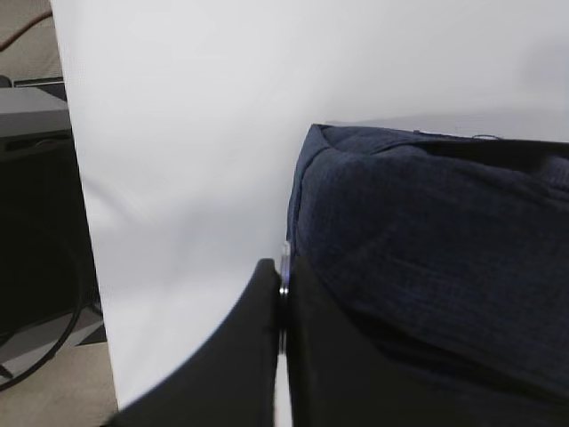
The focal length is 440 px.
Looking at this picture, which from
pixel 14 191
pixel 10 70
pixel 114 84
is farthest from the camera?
pixel 10 70

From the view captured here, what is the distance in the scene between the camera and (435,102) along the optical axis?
30.5cm

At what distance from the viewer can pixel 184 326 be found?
30.5cm

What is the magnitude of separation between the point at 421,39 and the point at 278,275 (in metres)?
0.252

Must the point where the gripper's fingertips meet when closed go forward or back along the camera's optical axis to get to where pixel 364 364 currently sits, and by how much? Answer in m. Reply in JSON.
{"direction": "back", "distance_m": 0.050}

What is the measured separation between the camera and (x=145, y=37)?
0.952 ft

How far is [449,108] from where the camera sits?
1.005ft

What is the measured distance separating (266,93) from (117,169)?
112mm

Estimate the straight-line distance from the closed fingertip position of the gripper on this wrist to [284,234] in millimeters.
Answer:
184

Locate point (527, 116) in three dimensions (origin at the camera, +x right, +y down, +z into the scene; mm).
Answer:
(171, -58, 313)

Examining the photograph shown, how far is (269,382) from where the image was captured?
0.221 ft

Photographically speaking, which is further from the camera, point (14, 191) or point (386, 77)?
point (14, 191)

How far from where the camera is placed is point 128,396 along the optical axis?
30.6cm

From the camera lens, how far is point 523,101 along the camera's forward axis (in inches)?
12.25

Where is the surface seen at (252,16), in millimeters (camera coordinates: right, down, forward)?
(-23, -121, 294)

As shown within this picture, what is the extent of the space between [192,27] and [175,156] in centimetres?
8.6

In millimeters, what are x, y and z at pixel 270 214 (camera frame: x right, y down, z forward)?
(-11, 12, 303)

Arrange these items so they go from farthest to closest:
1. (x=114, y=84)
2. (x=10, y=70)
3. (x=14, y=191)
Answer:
1. (x=10, y=70)
2. (x=14, y=191)
3. (x=114, y=84)

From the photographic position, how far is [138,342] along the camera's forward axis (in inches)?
11.97

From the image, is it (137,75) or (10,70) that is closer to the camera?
(137,75)

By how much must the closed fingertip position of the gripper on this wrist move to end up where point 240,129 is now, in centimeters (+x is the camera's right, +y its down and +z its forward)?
(-3.0, -7.2, 17.7)

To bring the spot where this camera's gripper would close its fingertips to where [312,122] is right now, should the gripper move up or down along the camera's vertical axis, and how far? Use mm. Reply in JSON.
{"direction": "up", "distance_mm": 77}

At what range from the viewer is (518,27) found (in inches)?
12.05

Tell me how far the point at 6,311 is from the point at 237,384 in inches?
24.76

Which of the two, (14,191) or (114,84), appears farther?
(14,191)

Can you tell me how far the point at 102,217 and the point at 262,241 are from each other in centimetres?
10.9

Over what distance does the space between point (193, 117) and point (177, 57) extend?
0.134 feet
